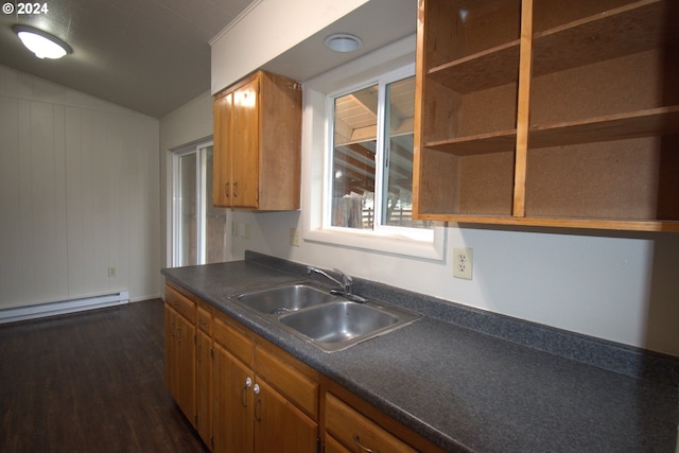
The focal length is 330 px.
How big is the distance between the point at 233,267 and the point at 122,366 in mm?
1430

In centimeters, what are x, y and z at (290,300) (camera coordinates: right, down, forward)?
(-28, 42, 186)

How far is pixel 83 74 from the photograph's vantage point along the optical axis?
3.28 m

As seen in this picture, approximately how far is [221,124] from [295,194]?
734mm

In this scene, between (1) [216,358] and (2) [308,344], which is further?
(1) [216,358]

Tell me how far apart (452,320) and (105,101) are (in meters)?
4.61

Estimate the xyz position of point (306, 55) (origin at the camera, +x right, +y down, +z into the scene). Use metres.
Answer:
(-0.17, -0.87, 1.68)

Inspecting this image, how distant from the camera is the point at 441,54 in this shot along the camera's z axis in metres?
1.15

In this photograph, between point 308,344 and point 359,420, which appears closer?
point 359,420

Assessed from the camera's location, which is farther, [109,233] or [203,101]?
[109,233]

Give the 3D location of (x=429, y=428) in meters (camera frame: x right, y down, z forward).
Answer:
(0.19, 0.43, 0.70)

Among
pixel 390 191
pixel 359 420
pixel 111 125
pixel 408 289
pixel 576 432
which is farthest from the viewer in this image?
pixel 111 125

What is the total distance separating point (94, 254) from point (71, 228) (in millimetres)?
384

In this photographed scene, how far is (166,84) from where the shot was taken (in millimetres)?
3143

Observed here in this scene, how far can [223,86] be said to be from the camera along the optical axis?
7.18ft

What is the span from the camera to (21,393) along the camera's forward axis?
232 cm

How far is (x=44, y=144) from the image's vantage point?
11.9ft

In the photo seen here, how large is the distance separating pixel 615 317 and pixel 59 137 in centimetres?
498

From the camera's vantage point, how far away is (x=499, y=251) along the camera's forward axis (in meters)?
1.19

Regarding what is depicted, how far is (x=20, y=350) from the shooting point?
9.62 feet

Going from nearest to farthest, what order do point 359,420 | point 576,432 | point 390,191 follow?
1. point 576,432
2. point 359,420
3. point 390,191

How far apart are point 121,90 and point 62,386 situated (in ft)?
9.41

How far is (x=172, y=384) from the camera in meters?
2.12
